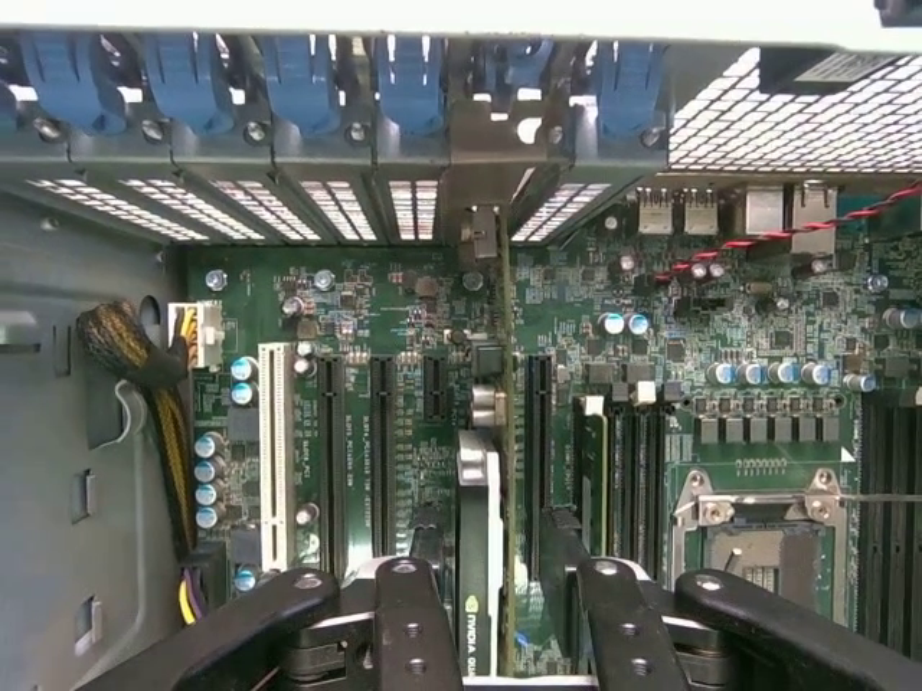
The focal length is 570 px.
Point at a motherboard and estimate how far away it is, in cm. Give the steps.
Location: (689, 406)
Endpoints: (196, 454), (864, 427)
Apparent span = √((864 − 196)² + (454 − 427)²) = 669 px
Physical span ≈ 27.3 cm
Depth = focal length × physical span ÷ apparent span = 570 × 27.3 ÷ 669 = 23.3 cm
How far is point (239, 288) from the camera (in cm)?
22.1
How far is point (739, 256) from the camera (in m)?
0.23
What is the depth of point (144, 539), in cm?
19.8
